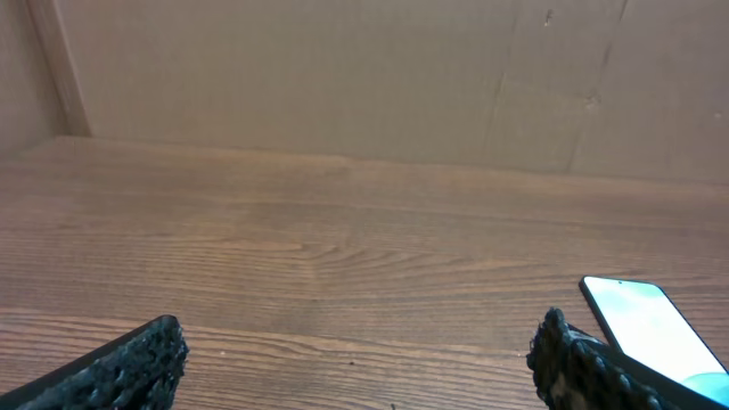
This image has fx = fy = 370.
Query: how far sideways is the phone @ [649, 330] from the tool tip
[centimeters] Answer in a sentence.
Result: I need to move sideways to line up with the phone @ [649, 330], and the move is 24.5 cm to the right.
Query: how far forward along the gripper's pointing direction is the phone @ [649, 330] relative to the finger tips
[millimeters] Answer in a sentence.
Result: The fingertips would come level with the phone @ [649, 330] after a forward move of 165 mm.
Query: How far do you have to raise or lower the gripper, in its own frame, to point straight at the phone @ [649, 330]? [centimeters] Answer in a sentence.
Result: For the arm to point straight at the phone @ [649, 330], its up/down shift in the gripper's frame is 16.3 cm down.
